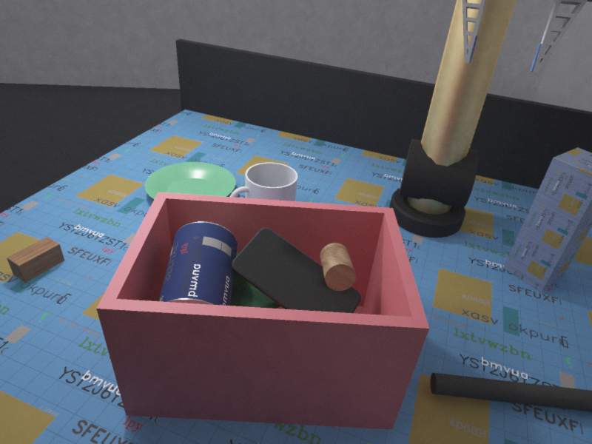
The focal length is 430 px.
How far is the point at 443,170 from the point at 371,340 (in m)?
0.44

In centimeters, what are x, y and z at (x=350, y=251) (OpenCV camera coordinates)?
(7.3, 3.9, 58.4)

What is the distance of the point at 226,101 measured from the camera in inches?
45.85

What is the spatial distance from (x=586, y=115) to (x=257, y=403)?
85.4cm

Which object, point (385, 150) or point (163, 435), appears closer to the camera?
point (163, 435)

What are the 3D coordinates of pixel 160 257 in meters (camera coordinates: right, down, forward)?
(-0.167, 0.044, 0.536)

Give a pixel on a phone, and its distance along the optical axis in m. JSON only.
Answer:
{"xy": [290, 276], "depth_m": 0.488}

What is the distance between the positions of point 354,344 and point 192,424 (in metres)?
0.21

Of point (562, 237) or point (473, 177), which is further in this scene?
point (473, 177)

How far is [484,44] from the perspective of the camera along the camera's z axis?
0.64m

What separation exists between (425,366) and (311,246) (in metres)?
0.21

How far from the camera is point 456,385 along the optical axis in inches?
20.43

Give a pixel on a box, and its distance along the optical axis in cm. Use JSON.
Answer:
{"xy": [555, 222], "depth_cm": 64.8}

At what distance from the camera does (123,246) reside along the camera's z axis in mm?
723

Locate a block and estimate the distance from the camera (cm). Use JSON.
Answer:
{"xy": [35, 259], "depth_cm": 63.9}

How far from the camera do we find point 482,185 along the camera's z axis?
0.98m

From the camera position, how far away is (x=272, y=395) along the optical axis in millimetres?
459

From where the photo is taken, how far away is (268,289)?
47.3 cm

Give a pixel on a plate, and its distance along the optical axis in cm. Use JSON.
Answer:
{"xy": [191, 180], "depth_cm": 90.5}

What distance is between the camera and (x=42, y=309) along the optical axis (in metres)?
0.60

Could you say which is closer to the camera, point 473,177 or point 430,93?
point 473,177
